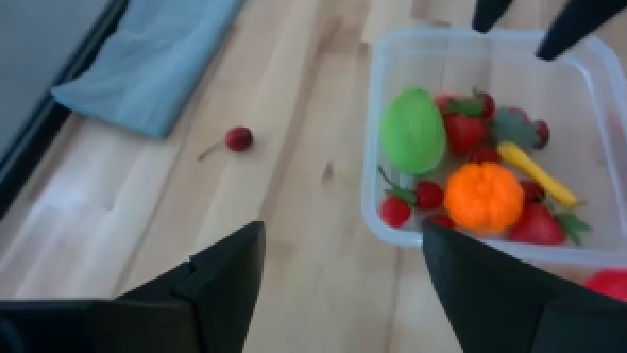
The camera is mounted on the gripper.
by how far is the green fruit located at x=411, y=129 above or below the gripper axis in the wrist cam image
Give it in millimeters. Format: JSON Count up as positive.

{"up_mm": 11}

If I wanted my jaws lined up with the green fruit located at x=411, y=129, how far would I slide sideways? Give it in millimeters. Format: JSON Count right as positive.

{"right_mm": 60}

